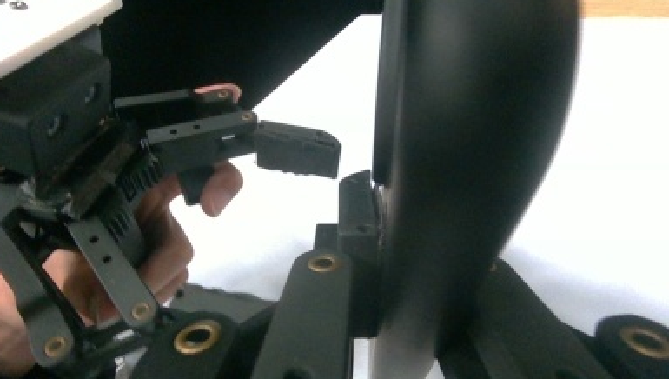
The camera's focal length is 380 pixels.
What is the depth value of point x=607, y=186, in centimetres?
Close to 23.1 cm.
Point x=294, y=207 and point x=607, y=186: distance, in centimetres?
The distance is about 24.0 cm.
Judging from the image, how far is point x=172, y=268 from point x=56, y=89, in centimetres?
Roughly 10.3 cm in a straight line.
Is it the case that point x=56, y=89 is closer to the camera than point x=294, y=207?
Yep.
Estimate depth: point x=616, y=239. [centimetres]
I'd say 21.0 cm.
